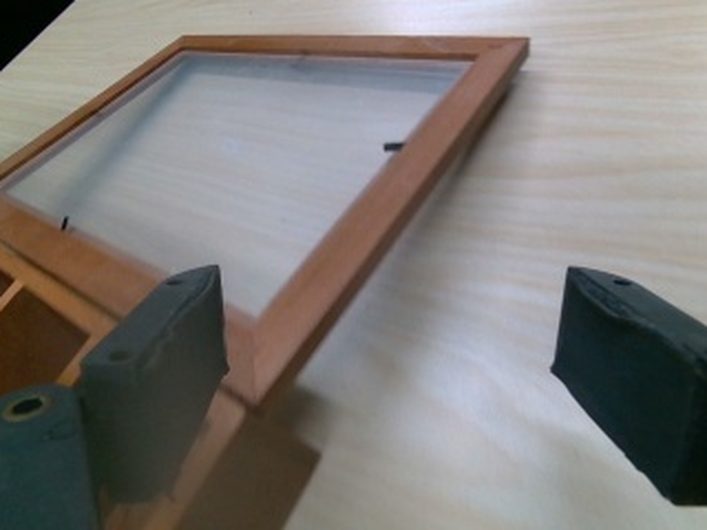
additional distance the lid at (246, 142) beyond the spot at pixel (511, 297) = 107 mm.
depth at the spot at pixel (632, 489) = 128 mm.
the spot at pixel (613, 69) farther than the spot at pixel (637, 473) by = 77 mm.
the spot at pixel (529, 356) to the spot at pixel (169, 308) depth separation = 76 mm.
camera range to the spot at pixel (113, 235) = 272 mm.
